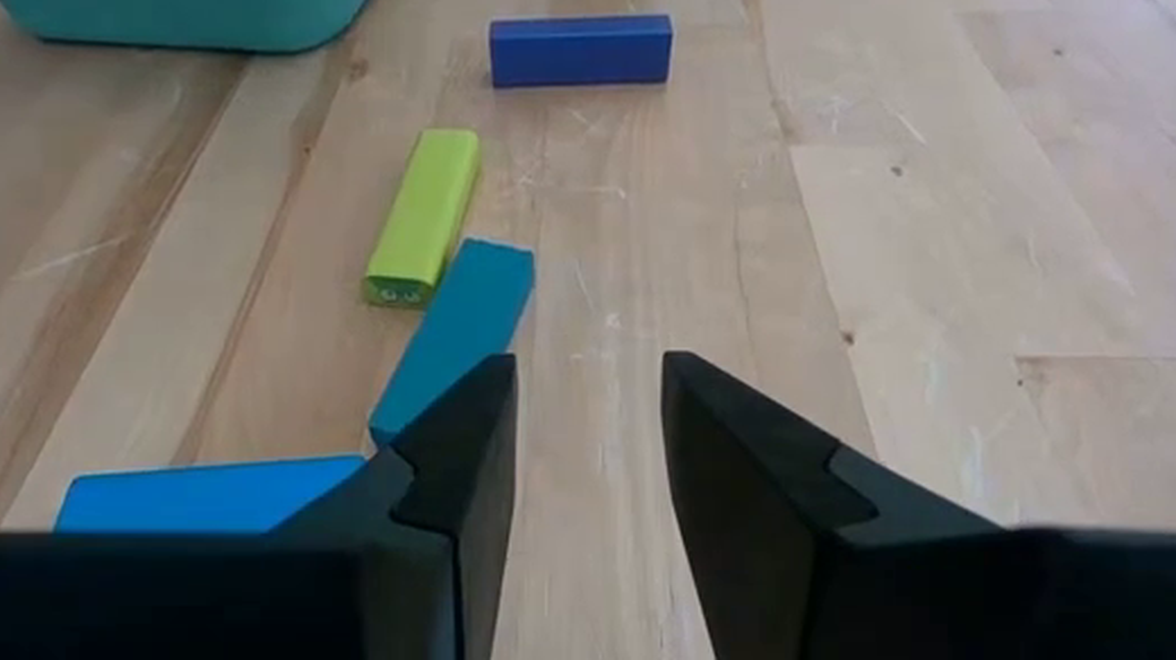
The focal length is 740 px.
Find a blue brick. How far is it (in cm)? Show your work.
Location: (595, 48)
Opposite edges: (492, 53), (670, 48)
Span in the image = √((670 − 492)² + (53 − 48)²) = 178 px
Actual span ≈ 7.4 cm
Distance = focal length × actual span ÷ span in the image = 740 × 7.4 ÷ 178 = 30.8 cm
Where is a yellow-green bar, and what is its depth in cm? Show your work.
Location: (426, 220)
Opposite edges: (393, 206), (457, 230)
Span in the image = √((457 − 393)² + (230 − 206)²) = 68 px
Actual span ≈ 2.4 cm
Distance = focal length × actual span ÷ span in the image = 740 × 2.4 ÷ 68 = 26.1 cm
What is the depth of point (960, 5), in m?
0.346
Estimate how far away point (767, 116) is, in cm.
29.7
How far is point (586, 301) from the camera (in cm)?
23.7
